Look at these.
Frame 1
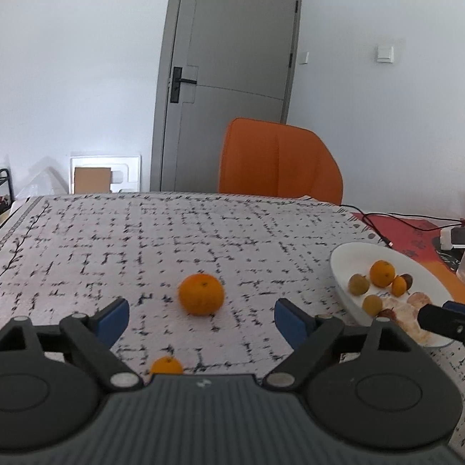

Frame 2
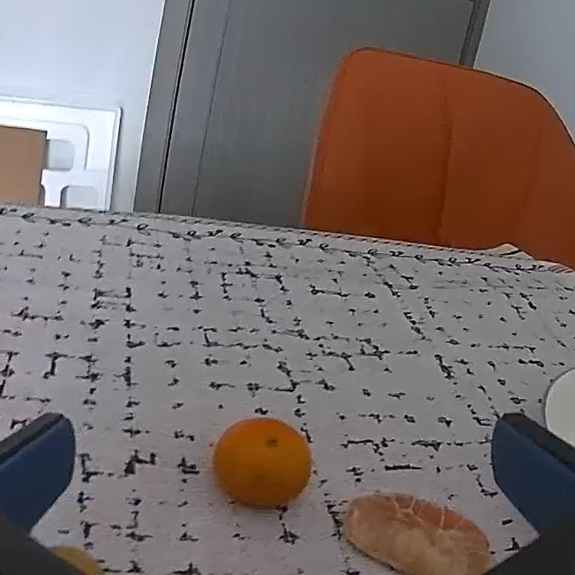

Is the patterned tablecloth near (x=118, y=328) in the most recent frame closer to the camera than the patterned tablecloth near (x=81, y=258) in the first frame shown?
no
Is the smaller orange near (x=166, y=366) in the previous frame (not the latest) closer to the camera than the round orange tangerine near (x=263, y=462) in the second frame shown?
yes
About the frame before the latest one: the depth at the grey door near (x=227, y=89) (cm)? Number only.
148.8
